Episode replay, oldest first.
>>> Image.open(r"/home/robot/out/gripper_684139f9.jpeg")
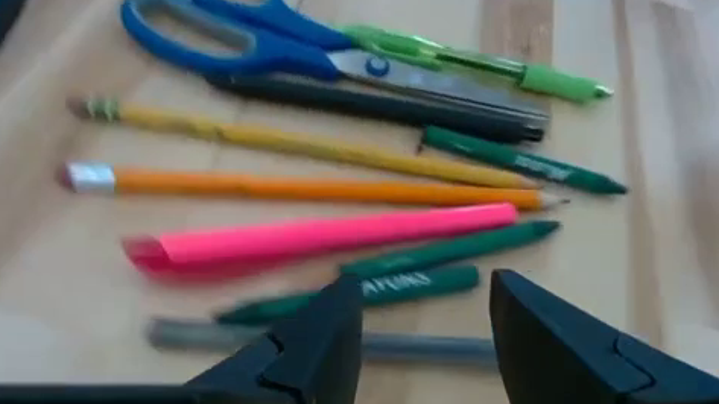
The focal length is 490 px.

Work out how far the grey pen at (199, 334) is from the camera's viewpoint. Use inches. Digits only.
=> 6.0
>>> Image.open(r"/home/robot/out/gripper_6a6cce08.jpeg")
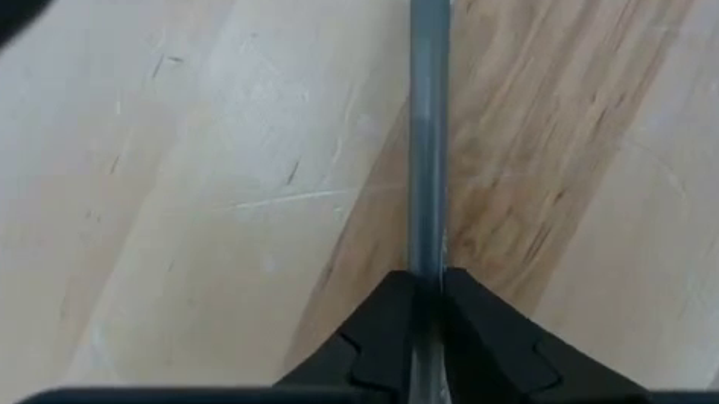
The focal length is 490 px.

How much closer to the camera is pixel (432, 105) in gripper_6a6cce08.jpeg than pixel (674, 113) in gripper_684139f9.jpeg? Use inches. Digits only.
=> 5.7
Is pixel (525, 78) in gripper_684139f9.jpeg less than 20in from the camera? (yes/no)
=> Yes
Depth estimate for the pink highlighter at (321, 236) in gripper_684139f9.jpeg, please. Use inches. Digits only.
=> 6.8
